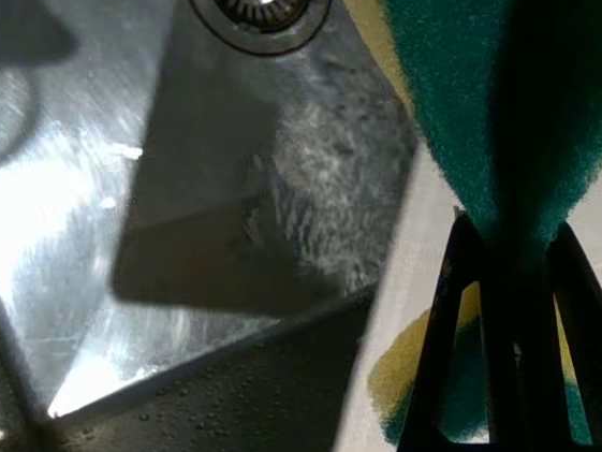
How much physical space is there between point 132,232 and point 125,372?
0.097 m

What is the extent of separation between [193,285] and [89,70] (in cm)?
15.9

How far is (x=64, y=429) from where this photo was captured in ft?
1.620

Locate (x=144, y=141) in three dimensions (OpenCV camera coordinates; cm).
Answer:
(-10.1, -5.7, 50.8)

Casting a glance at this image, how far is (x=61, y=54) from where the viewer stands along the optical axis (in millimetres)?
480

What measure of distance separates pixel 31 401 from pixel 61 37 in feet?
0.760

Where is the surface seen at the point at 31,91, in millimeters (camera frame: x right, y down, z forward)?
(-160, -81, 475)

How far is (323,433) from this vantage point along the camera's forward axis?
0.444 metres

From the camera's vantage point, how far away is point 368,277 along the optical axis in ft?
1.971

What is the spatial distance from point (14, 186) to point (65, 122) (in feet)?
0.164

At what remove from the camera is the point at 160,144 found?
0.514m

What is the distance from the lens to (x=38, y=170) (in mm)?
481

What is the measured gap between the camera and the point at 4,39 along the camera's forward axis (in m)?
0.466

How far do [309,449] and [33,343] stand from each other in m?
0.192

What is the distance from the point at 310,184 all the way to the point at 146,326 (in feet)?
0.535

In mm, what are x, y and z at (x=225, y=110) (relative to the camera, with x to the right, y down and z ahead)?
(-50, -83, 532)

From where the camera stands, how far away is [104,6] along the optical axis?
48.9 centimetres

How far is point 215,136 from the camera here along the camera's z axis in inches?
20.90
